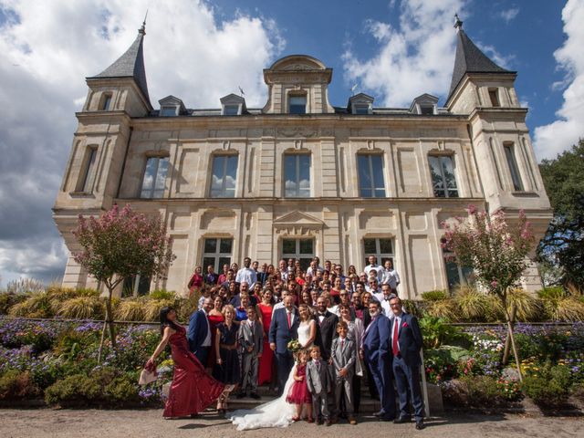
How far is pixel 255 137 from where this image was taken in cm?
1531

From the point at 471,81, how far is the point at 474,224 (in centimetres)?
1087

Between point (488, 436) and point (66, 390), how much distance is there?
6.75m

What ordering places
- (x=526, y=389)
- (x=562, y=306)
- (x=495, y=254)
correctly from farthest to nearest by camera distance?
1. (x=562, y=306)
2. (x=495, y=254)
3. (x=526, y=389)

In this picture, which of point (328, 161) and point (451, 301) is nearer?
point (451, 301)

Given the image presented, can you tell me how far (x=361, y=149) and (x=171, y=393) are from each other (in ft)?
42.5

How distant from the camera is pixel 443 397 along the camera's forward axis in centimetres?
564

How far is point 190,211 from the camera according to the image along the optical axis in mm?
14000

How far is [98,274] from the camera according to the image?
24.9ft

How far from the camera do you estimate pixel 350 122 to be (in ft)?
50.3

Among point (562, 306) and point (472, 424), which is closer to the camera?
point (472, 424)

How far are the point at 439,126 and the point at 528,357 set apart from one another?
11331 mm

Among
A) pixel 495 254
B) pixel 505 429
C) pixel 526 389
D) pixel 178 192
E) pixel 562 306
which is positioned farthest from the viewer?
pixel 178 192

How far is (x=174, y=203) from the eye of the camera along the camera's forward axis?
14.0 m

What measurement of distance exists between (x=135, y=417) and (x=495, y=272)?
762 centimetres

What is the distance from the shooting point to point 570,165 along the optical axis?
65.1ft

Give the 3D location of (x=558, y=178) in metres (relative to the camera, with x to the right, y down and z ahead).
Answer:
(17.12, -2.60, 20.20)

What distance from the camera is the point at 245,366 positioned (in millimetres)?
5609

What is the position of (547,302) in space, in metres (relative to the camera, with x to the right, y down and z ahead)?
(7.83, 2.55, 9.63)

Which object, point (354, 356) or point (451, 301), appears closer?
point (354, 356)

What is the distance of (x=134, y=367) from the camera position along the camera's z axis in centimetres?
686

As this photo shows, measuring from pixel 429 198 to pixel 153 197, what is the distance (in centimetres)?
1246

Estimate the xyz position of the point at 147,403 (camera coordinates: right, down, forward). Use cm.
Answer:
(-256, 327, 557)
